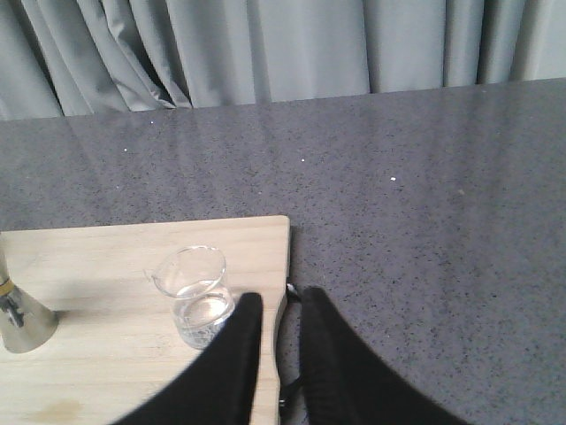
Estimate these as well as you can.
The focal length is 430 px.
Please give distance of the point at (x=457, y=342) from the point at (x=307, y=385).
(A) 250 millimeters
(B) 402 millimeters
Answer:
A
What depth would a depth sensor at the camera report for the point at (x=390, y=24)?
(A) 403 millimeters
(B) 638 millimeters
Answer:
B
Between the point at (x=292, y=255) and the point at (x=175, y=74), which is at greater depth?
(A) the point at (x=292, y=255)
(B) the point at (x=175, y=74)
Answer:
B
Kindly provide the distance between the point at (x=425, y=181) and the point at (x=352, y=358).
(A) 239 millimeters
(B) 431 millimeters
(C) 132 millimeters
(D) 778 millimeters
Answer:
B
